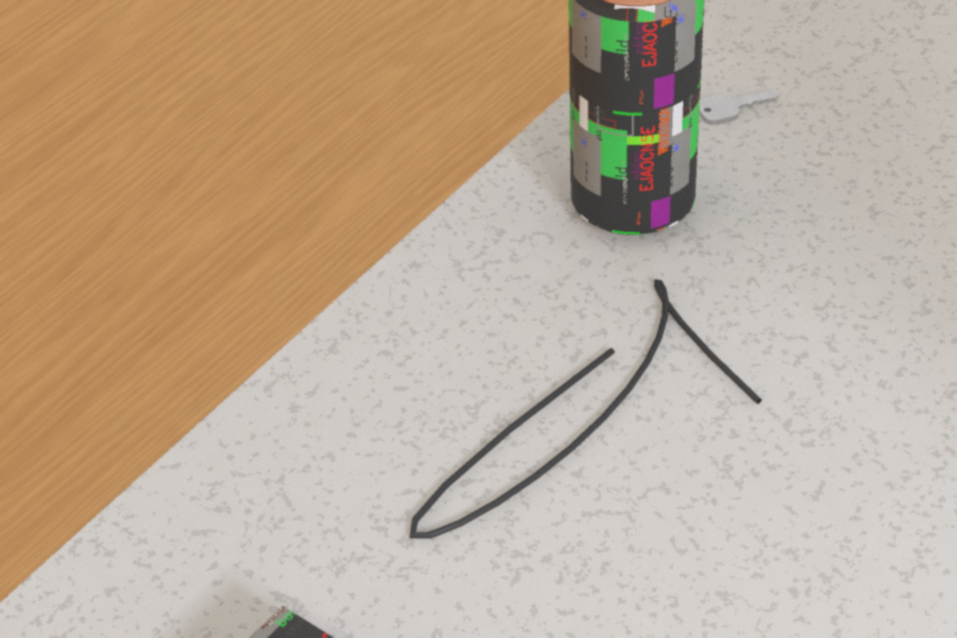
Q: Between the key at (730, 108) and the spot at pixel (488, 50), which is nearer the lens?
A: the key at (730, 108)
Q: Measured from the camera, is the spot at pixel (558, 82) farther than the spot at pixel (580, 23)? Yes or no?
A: yes
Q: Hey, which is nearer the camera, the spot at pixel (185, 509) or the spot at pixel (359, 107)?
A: the spot at pixel (185, 509)
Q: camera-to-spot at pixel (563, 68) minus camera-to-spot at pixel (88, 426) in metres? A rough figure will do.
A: about 0.4m
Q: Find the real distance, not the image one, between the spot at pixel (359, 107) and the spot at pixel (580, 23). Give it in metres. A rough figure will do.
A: about 1.6m
